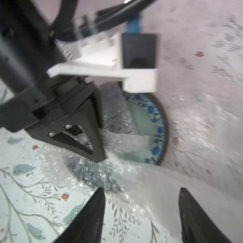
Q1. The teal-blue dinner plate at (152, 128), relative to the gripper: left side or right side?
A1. right

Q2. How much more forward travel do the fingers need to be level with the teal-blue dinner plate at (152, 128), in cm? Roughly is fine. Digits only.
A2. 12

